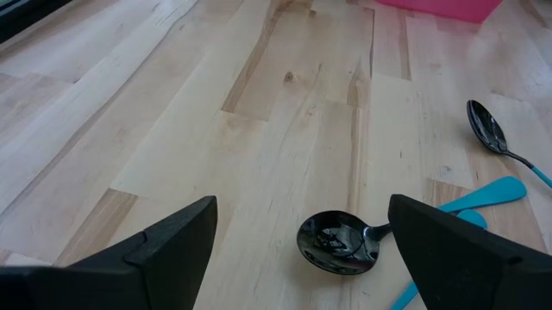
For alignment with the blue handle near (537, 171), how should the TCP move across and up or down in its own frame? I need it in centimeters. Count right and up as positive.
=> [20.4, -3.3]
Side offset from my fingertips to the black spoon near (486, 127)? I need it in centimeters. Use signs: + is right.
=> 17.3
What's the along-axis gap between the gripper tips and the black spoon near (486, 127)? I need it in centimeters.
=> 14.3
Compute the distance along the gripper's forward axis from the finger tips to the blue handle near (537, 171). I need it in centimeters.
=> 11.5
